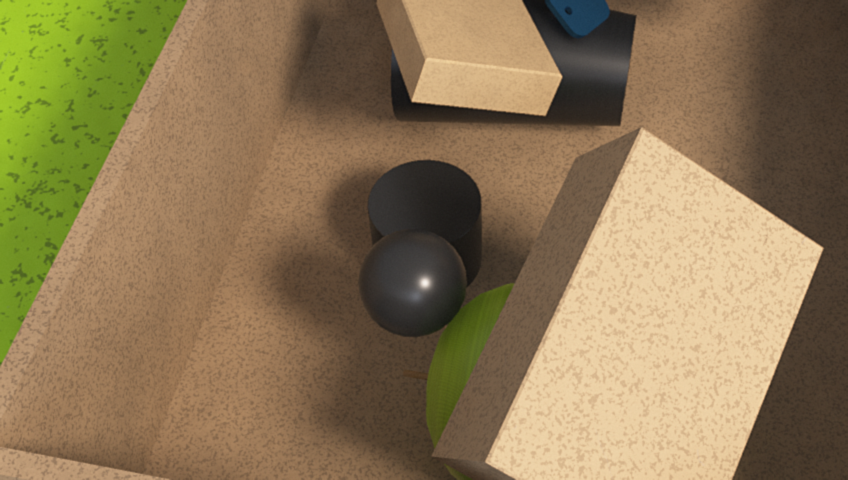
**Has point column 804, row 17 got more than 60 in of space between it and the camera? Answer in JSON.**
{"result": false}

**distance from the ball @ column 412, row 283 to the box @ column 634, row 328? I need it in inches. Answer in JSON.**
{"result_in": 3.5}

**i need the depth for the box @ column 634, row 328
I need it in inches. Answer in JSON.**
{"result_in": 13.2}

**Is the camera more than 6.3 in away from the ball @ column 412, row 283? Answer in JSON.**
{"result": true}

**What's the camera's distance to point column 30, row 324? I need it in inches. Answer in JSON.**
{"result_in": 13.9}

**Am I right that point column 757, row 248 is closer to the camera than point column 581, row 9, or not? Answer in JSON.**
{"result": true}

